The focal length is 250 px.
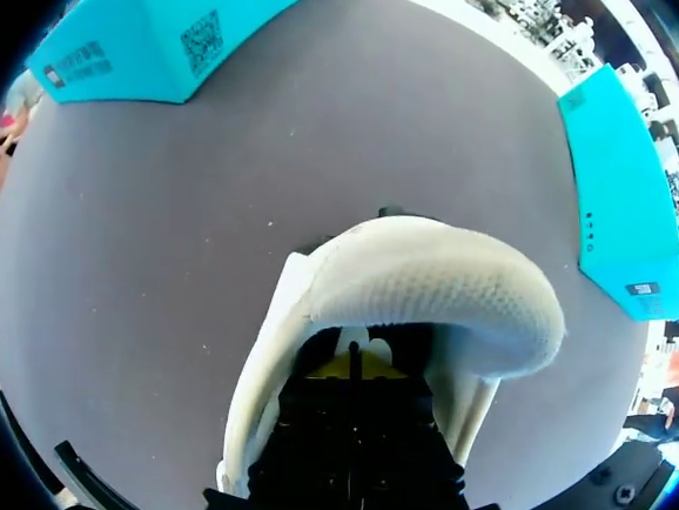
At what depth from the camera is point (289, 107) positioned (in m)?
0.153

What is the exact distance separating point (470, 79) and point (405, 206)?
0.187 m

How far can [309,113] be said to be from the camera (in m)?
0.154

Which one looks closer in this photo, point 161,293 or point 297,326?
point 297,326

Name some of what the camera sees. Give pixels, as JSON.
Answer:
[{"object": "padded white collar", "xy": [434, 283]}]

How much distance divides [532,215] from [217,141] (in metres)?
0.263

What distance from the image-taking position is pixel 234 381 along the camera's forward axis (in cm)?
12.5

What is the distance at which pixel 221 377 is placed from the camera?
12.4 cm

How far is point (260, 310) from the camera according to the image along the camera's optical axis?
0.134 m

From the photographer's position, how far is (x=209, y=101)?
146 millimetres

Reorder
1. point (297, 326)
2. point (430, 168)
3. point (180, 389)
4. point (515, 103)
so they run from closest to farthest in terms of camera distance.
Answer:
point (297, 326), point (180, 389), point (430, 168), point (515, 103)

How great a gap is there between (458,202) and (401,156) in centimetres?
5.3

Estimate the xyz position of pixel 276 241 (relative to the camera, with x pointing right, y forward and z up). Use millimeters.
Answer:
(-36, 140, 8)

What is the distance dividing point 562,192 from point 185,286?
0.358m

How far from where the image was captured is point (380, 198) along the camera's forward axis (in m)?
0.152

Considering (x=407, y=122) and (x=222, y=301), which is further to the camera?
(x=407, y=122)

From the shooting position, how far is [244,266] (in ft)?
0.445

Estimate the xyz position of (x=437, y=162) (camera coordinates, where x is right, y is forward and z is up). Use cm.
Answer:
(7.1, 16.3, 6.8)
